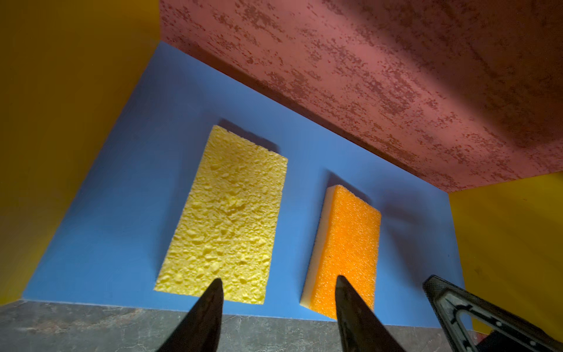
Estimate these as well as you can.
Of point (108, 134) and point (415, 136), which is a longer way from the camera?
point (415, 136)
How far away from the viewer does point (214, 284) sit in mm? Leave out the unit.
88
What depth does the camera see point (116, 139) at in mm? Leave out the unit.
149
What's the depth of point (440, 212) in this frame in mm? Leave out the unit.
339
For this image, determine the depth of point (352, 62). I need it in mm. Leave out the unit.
245
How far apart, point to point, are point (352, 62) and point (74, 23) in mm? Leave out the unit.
248
